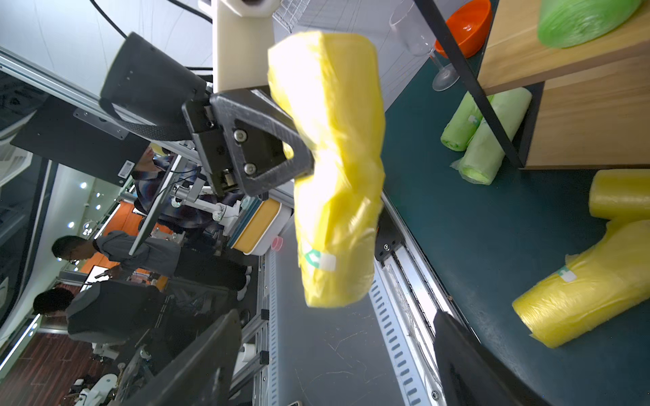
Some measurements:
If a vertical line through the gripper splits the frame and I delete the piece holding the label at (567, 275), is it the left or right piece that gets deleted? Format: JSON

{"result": "right"}

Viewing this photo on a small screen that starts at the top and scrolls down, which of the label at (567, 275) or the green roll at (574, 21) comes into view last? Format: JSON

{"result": "the label"}

